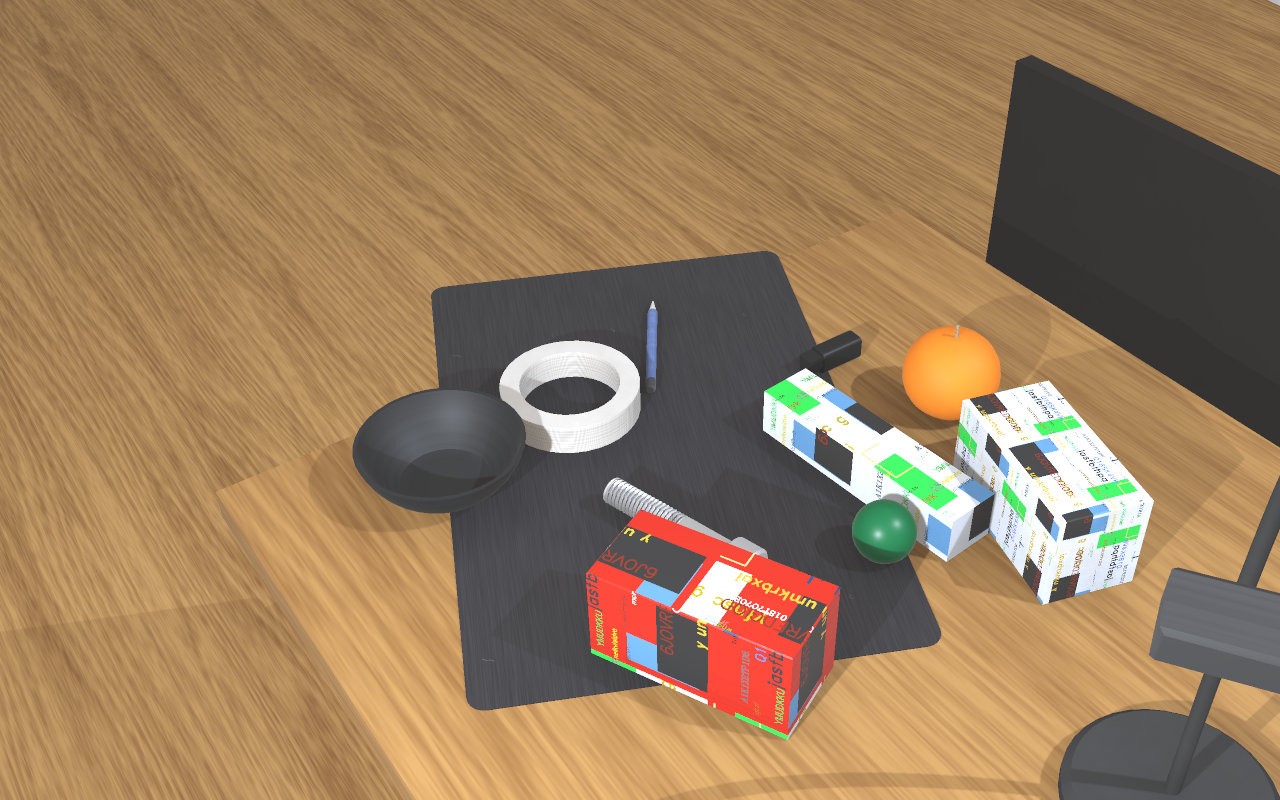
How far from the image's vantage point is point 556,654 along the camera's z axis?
90.5 centimetres

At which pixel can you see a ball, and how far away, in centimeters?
(884, 531), 93.1 centimeters

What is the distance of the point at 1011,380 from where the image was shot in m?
1.109

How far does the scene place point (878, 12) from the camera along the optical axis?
3821 mm

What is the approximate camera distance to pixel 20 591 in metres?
2.243

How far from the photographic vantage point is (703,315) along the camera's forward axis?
1184mm

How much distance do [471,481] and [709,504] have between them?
17.1 cm

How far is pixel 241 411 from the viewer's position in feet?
8.452

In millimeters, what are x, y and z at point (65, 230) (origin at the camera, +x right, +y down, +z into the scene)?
(-1228, -362, 3069)

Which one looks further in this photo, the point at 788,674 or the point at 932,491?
the point at 932,491

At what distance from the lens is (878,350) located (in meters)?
1.143

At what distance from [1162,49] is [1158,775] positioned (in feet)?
10.435

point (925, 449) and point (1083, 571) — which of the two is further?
point (925, 449)

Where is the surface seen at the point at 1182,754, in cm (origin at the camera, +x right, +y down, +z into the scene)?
(29.1, 19.0, 77.0)

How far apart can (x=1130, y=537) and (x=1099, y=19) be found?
10.397 ft

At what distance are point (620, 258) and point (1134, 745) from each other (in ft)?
7.191

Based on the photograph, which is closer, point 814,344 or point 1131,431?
point 1131,431

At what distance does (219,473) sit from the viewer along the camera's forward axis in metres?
2.447
